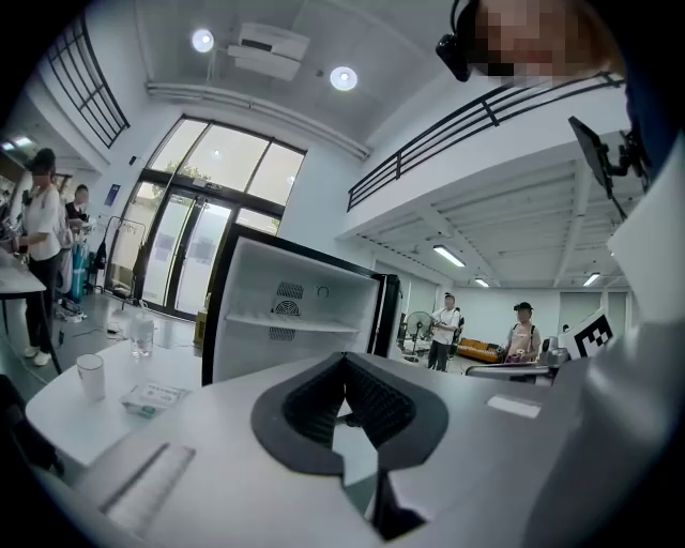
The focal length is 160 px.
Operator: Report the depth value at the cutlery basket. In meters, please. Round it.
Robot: I don't see any cutlery basket in this image.
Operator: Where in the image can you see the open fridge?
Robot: column 289, row 322
